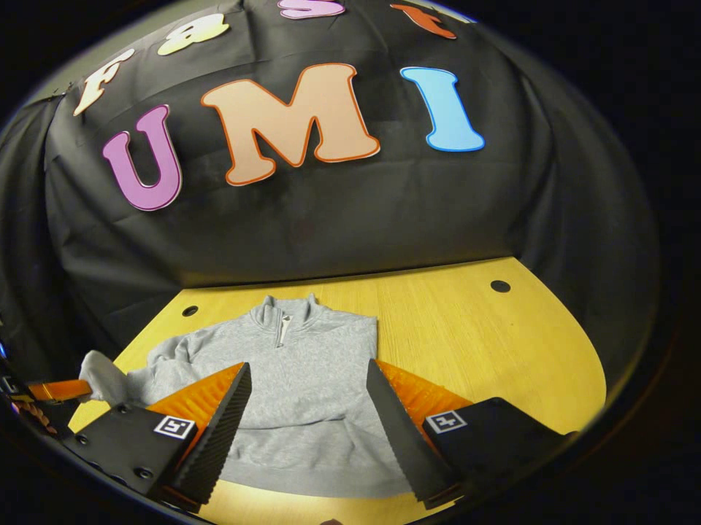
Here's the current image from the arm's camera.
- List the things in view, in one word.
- Gripper, sweatshirt, table, letters, cloth
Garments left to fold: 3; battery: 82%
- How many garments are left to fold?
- There are 3 garments left to fold.
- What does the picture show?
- A fisheye view shows black and orange gripper fingers over a table with a grey pullover, in front of a black cloth with colorful letters.
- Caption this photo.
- A robot gripper faces a grey sweatshirt laid out on a wooden table.
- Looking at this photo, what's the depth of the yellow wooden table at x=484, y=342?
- Around 356 mm
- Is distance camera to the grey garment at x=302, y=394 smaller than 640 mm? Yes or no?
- Yes
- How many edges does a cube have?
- A cube has 12 edges.
